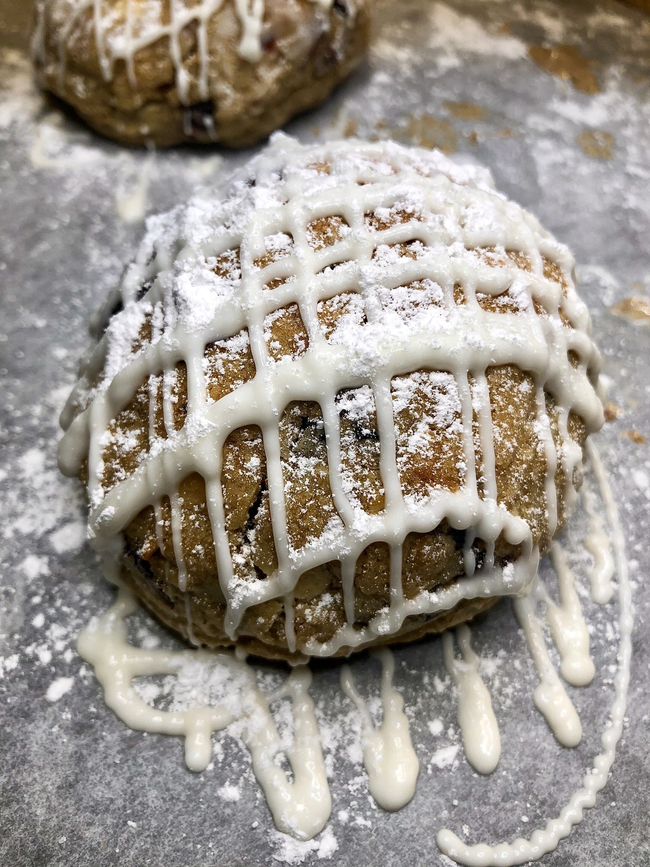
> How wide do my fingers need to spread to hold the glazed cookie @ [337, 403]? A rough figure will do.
about 9 cm
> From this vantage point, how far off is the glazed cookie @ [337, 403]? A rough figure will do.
about 17 cm
